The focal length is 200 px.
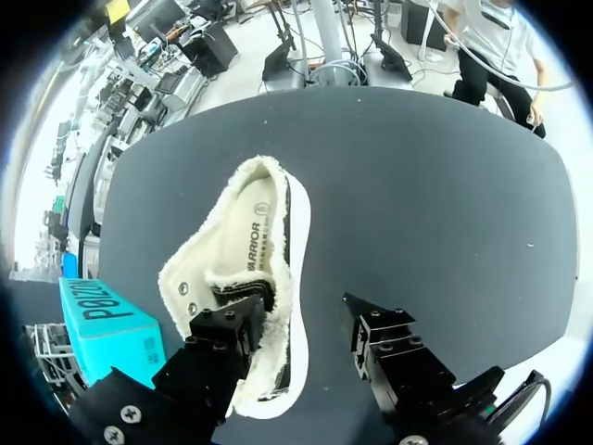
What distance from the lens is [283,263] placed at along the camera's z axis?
4.92 inches

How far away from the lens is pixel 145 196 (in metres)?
0.278

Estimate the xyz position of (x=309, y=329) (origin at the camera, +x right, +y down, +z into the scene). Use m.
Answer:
(0.008, 0.101, 0.175)

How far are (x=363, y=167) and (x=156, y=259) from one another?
0.319m

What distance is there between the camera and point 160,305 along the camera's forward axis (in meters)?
0.229

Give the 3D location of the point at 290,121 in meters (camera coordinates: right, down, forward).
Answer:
(-0.014, -0.132, 0.220)

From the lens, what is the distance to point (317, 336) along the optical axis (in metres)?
0.172

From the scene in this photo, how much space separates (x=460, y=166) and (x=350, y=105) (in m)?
0.153

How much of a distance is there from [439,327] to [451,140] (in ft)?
0.694

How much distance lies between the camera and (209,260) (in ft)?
0.467

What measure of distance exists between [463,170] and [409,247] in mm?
119

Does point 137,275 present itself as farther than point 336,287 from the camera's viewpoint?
Yes

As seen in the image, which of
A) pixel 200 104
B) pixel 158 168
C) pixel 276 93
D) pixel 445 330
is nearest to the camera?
pixel 445 330

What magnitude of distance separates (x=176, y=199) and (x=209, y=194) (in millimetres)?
71

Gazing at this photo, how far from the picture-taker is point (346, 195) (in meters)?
0.188

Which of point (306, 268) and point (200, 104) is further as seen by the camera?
point (200, 104)

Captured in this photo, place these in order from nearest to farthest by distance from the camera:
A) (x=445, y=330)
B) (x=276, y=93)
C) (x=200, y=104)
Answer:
(x=445, y=330) < (x=276, y=93) < (x=200, y=104)

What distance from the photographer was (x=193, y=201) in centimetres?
23.7

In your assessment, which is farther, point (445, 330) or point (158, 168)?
point (158, 168)

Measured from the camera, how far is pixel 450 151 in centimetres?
16.6

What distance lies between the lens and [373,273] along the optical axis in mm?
170

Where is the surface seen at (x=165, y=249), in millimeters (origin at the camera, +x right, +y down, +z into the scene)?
(-204, 33, 240)

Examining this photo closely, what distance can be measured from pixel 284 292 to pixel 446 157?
0.217m
